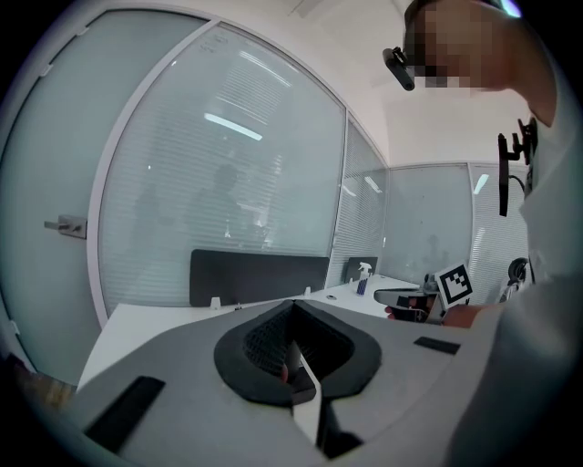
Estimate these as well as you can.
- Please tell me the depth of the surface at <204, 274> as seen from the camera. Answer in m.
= 0.474
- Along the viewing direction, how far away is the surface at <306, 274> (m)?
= 0.820
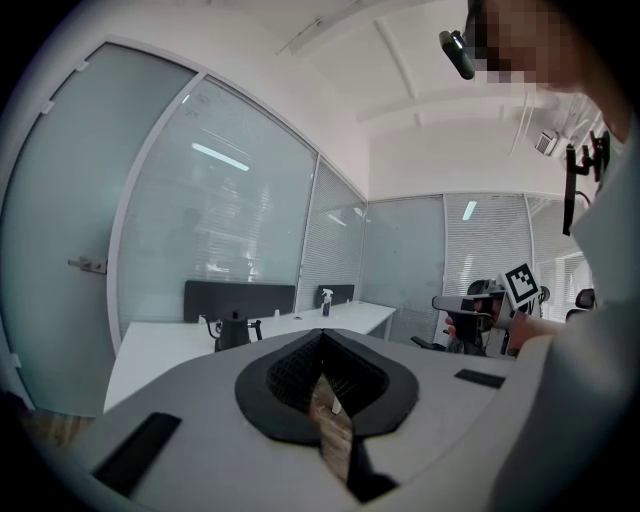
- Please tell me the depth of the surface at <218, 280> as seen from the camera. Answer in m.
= 0.828
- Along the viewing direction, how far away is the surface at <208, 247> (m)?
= 0.775
